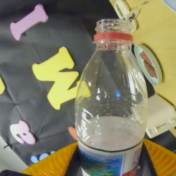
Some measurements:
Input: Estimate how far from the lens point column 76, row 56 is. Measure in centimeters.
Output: Roughly 83 centimeters.
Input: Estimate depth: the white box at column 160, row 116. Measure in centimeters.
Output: Roughly 54 centimeters.
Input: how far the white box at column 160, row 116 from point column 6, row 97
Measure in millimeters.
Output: Roughly 979 millimeters.
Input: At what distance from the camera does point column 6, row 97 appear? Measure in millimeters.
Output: Roughly 935 millimeters.
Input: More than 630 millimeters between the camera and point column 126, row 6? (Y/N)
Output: N.
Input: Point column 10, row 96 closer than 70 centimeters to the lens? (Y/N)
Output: N.
